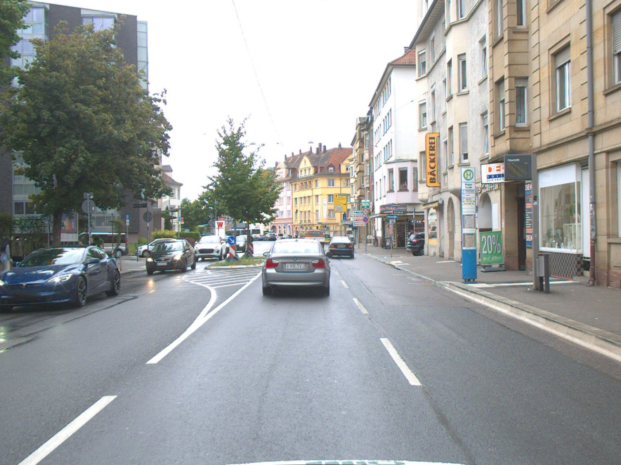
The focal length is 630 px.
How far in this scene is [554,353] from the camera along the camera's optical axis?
858 centimetres

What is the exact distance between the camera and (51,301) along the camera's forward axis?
1446 cm

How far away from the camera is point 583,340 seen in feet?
31.7

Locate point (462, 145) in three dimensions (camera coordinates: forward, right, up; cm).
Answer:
(3015, 733, 404)

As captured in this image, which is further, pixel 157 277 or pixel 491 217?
pixel 491 217

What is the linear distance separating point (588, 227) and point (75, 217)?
87.4ft

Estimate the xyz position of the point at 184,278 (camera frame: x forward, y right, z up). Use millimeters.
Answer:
(24453, -4877, -1694)

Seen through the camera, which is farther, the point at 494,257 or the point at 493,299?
the point at 494,257

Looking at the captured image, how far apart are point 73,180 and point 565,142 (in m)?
20.8

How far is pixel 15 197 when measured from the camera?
54.1 m

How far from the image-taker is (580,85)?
1756cm

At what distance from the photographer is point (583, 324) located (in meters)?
10.3

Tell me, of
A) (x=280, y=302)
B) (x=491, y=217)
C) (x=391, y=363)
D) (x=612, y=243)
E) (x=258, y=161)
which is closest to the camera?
(x=391, y=363)

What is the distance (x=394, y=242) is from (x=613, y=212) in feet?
136

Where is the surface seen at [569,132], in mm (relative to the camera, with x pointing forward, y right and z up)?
(18361, 7671, 2815)

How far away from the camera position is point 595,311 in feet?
38.4

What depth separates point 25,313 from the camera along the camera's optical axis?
47.1 ft

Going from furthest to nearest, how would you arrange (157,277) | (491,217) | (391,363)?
1. (491,217)
2. (157,277)
3. (391,363)

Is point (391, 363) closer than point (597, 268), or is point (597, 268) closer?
point (391, 363)

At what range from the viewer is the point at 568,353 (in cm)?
854

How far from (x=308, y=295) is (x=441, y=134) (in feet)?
75.9

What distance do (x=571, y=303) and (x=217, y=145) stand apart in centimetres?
2205

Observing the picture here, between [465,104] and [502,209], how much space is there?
6810mm
